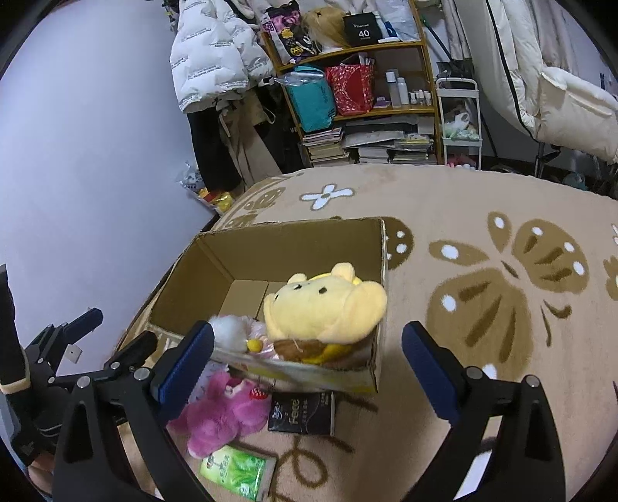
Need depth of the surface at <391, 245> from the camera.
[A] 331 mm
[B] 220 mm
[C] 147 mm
[A]
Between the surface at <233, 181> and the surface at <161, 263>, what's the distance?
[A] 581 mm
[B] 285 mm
[A]
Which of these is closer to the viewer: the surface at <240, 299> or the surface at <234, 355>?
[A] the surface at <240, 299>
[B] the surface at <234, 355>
[B]
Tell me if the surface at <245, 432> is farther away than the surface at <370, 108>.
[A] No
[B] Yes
[A]
